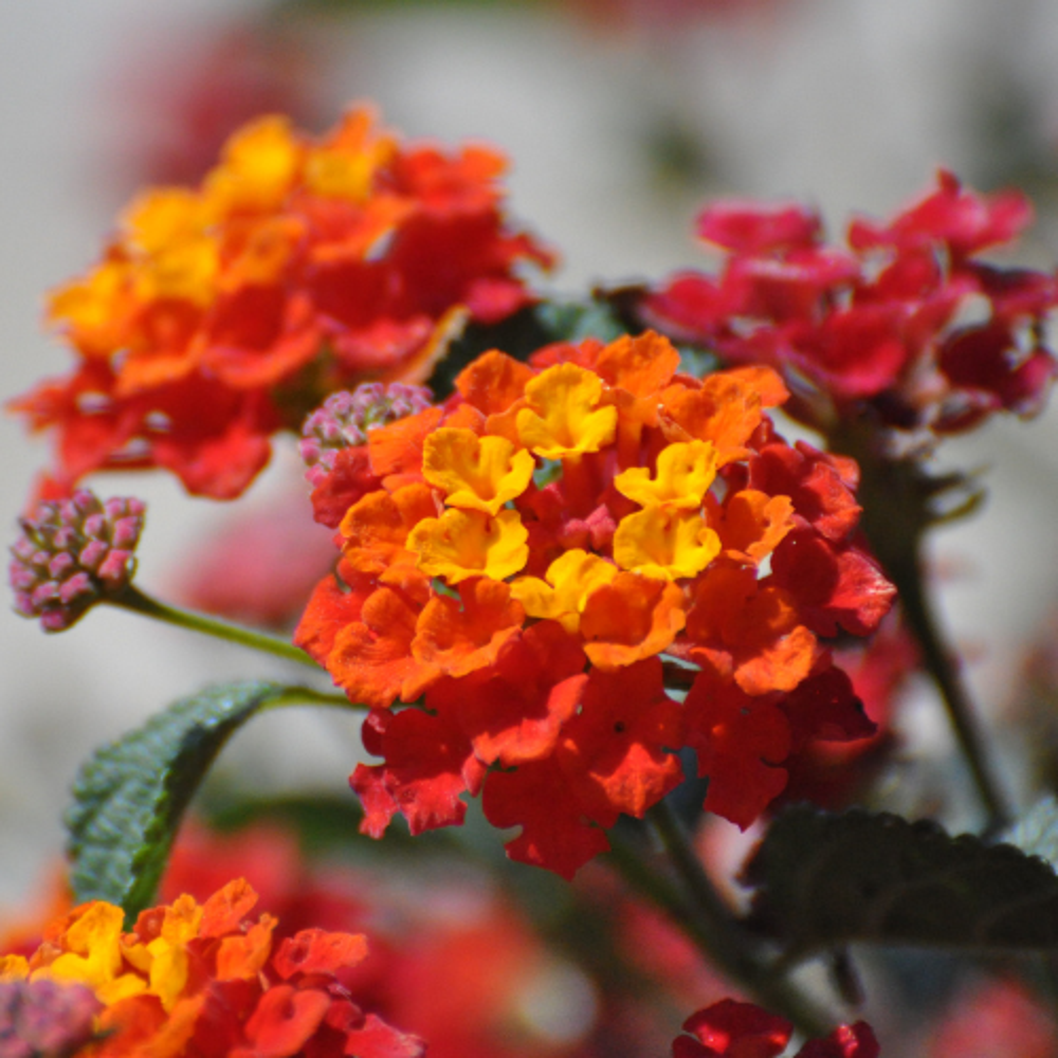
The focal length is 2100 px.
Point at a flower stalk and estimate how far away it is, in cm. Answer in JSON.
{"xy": [714, 923], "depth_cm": 14.8}
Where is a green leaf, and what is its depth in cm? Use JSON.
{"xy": [151, 792], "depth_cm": 14.1}
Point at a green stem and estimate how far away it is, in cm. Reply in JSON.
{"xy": [906, 568], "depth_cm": 15.8}
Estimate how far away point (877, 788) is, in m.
0.172
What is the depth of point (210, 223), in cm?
16.4
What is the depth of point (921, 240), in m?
0.150
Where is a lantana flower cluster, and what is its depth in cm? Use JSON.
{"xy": [593, 595], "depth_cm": 12.3}
